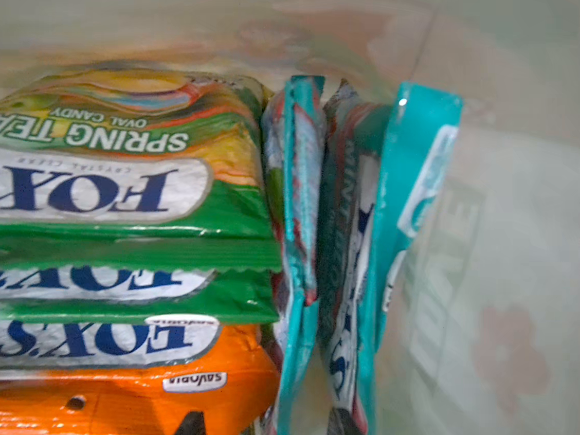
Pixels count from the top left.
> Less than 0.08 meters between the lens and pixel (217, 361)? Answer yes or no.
No
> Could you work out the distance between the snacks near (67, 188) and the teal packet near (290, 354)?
8.2 centimeters
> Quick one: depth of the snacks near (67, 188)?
9.8 centimeters
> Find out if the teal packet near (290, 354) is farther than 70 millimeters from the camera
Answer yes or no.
Yes
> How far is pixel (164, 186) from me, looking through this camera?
10.1 centimeters
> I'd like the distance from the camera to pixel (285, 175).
10.2 centimeters
